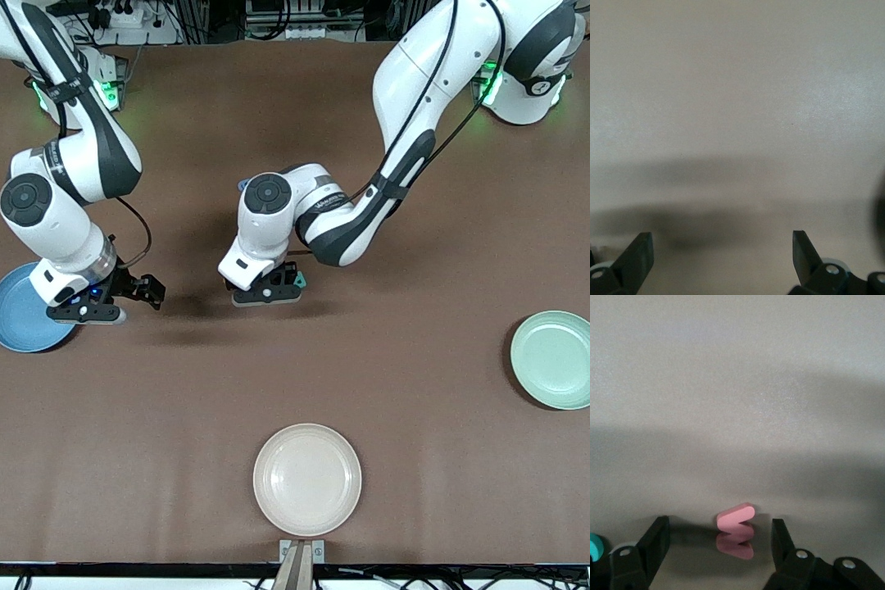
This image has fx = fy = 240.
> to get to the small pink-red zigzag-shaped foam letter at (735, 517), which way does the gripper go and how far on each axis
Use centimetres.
right 1.1, then up 1.7, then back 1.2
